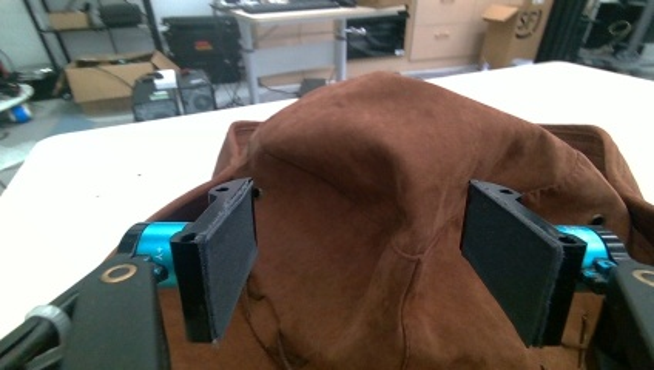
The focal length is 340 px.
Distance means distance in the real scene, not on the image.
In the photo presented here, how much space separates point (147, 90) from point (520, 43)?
9.044 feet

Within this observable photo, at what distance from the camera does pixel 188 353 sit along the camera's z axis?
0.168 m

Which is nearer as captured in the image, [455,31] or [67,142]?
[67,142]

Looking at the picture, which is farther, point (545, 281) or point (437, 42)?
point (437, 42)

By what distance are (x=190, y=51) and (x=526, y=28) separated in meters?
2.613

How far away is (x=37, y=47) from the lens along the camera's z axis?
2.475 meters

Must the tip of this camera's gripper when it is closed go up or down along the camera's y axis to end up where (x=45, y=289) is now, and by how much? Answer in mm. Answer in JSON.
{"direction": "down", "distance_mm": 61}

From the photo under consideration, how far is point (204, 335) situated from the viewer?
7.3cm

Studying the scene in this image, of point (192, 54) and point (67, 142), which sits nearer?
point (67, 142)

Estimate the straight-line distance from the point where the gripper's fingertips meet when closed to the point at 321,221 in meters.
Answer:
0.054

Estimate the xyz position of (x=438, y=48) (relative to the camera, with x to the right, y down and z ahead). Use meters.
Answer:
(1.008, -1.235, 3.012)

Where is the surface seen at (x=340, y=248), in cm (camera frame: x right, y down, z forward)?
(0.6, 3.0, 16.0)

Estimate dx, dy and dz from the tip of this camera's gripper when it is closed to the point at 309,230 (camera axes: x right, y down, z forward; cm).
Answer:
(-1.9, 1.5, 5.4)

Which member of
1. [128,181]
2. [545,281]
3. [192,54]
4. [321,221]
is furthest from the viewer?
[192,54]

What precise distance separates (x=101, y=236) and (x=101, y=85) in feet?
7.557

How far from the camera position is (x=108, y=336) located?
47 millimetres

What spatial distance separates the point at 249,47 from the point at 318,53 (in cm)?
45.0

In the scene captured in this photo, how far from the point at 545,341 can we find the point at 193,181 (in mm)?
316

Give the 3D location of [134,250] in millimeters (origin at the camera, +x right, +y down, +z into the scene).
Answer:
(-43, 14, 74)

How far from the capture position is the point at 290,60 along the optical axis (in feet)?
6.443

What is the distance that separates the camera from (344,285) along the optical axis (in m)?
0.155

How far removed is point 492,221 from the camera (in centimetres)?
8.9

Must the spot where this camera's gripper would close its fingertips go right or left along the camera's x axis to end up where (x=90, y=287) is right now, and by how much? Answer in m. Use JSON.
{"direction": "left", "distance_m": 0.050}

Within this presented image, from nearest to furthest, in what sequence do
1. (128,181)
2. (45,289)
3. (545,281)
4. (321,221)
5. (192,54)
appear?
(545,281) < (321,221) < (45,289) < (128,181) < (192,54)

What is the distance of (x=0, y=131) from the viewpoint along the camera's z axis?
1936mm

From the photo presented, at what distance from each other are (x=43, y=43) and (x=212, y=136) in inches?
115.33

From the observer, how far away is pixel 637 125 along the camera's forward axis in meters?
0.426
